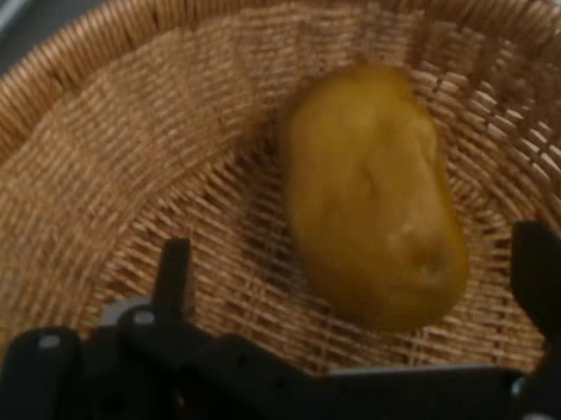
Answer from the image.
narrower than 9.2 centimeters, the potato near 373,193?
Yes

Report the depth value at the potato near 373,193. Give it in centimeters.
23.5 centimeters

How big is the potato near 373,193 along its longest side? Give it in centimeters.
9.2 centimeters

